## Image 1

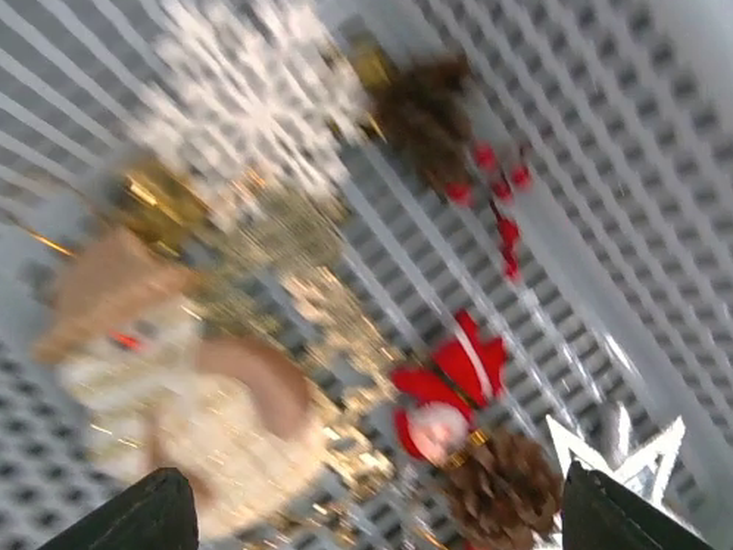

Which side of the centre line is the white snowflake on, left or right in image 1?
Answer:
left
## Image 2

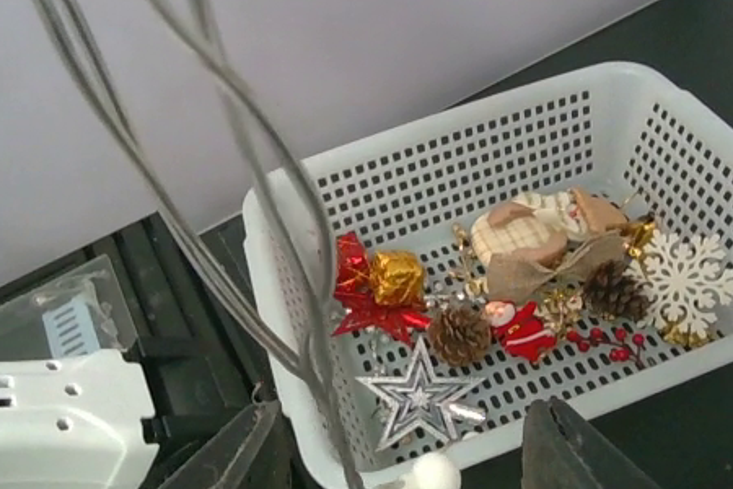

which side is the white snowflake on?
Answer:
right
